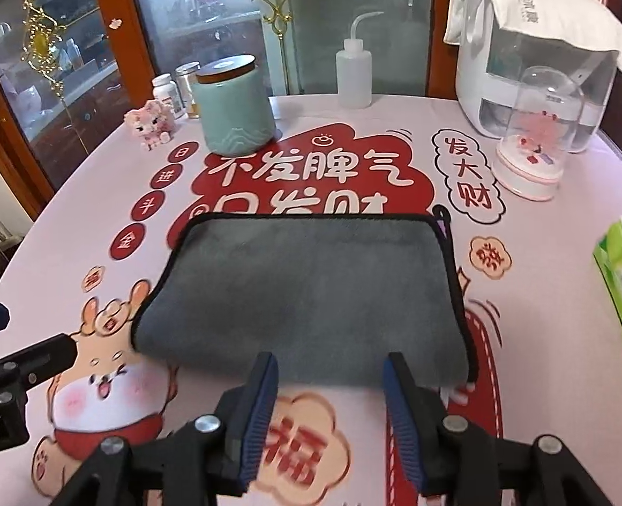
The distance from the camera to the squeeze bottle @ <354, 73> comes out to 20 inches.
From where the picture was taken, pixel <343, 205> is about 15 inches away.
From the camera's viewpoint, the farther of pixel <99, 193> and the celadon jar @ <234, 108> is pixel <99, 193>.
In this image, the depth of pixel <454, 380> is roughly 9 inches.
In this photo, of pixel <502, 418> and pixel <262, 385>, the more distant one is pixel <502, 418>.
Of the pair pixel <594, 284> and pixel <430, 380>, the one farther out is pixel <594, 284>.
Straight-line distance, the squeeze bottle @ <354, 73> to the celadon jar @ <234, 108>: 9 inches.
